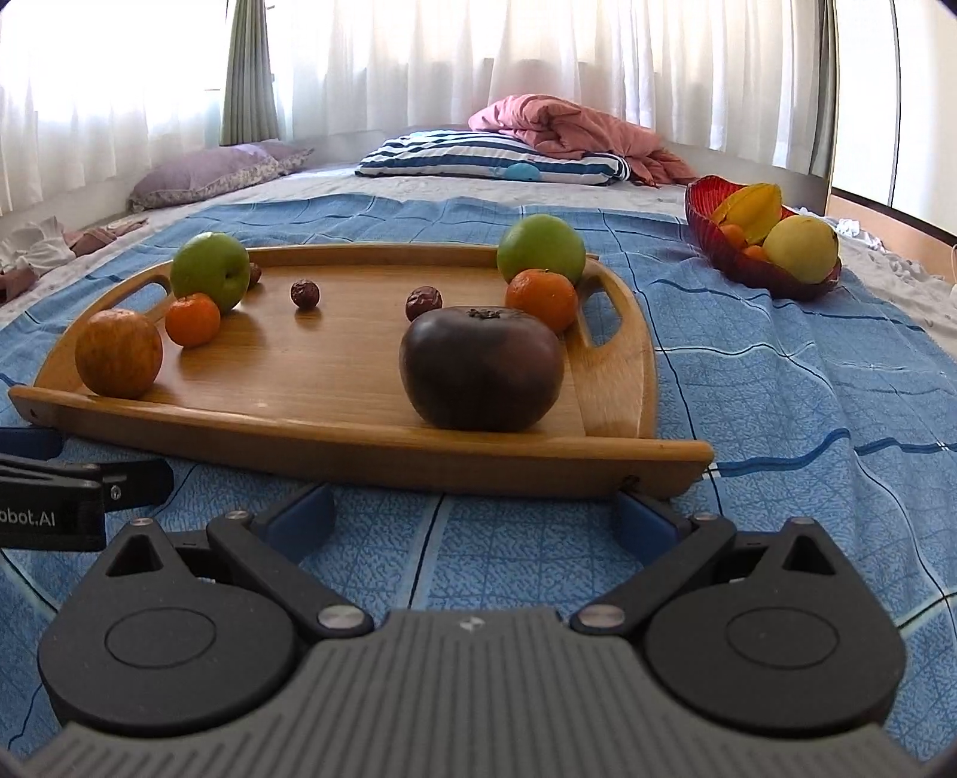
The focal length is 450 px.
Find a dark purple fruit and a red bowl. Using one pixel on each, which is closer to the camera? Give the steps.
Dark purple fruit: pixel (481, 368), depth ≈ 14.9 cm
Red bowl: pixel (768, 277), depth ≈ 37.5 cm
Depths: 14.9 < 37.5
Answer: dark purple fruit
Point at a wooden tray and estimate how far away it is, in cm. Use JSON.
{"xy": [334, 383], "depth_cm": 21.1}
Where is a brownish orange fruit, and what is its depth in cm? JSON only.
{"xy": [118, 353], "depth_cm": 16.6}
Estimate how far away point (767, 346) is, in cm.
24.9
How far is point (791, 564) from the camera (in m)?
0.068
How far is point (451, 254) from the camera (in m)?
0.356
